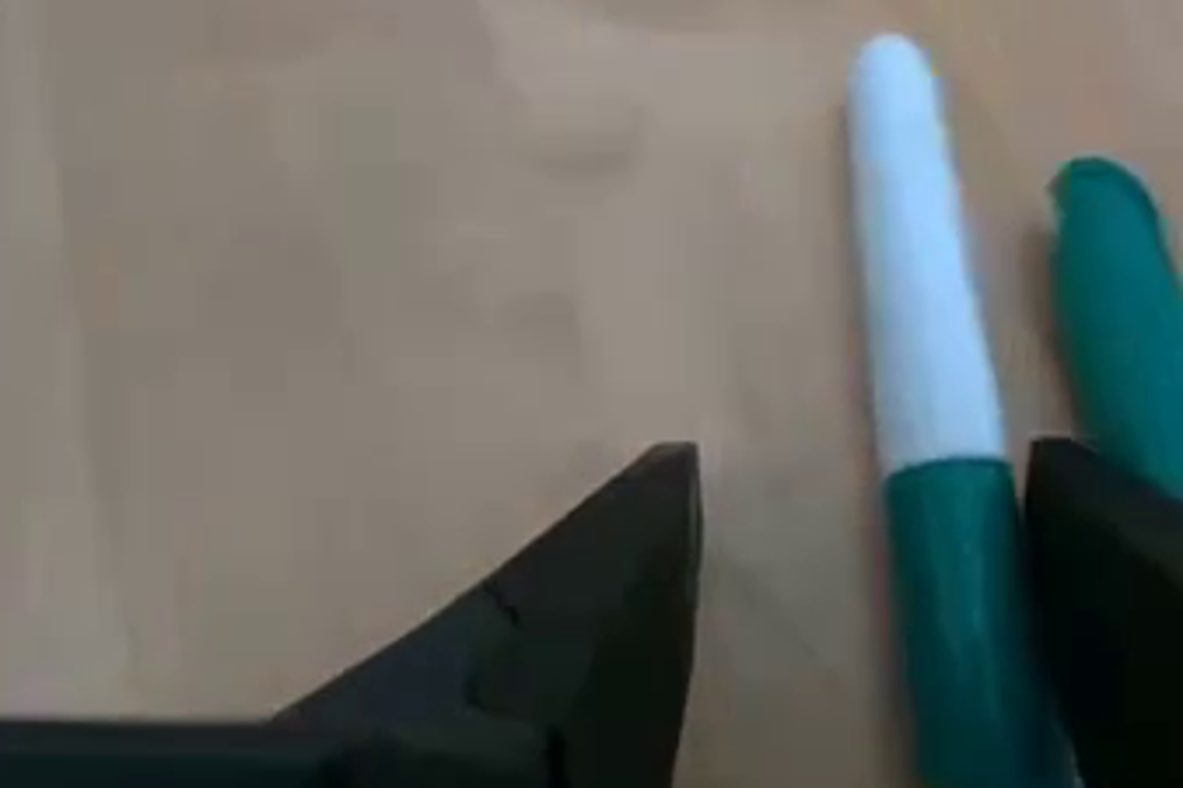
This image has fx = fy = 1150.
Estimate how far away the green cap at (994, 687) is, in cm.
10.1
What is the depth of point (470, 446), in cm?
11.2
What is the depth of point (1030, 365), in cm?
12.2
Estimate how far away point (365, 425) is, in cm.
11.2
